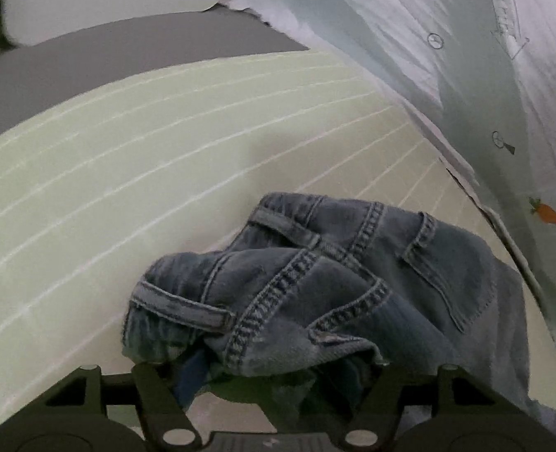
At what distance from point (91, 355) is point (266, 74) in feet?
1.164

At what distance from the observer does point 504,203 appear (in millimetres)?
412

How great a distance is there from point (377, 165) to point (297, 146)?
0.108 m

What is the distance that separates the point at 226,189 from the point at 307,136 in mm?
125

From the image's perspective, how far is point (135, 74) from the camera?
0.278 meters

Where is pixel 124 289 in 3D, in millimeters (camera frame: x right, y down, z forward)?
(-94, 36, 168)

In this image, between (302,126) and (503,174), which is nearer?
(302,126)

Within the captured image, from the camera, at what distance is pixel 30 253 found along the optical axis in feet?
0.504

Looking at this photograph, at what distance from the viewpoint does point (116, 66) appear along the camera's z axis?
0.277 meters

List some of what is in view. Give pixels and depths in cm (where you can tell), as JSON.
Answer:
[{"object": "jeans", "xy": [312, 288]}, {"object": "white block", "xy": [105, 3]}, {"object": "pale green grid mat", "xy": [63, 205], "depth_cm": 17.9}]

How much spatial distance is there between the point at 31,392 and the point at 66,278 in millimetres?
74

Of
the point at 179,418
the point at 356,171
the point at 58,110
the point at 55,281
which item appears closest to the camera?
the point at 179,418

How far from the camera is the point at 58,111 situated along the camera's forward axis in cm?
21.7

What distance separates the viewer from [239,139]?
27.5cm

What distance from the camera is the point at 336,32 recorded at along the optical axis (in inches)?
18.07

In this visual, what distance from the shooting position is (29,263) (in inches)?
5.91

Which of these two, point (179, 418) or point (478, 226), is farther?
point (478, 226)

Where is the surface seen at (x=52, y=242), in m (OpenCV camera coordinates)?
(-0.148, 0.005, 0.163)
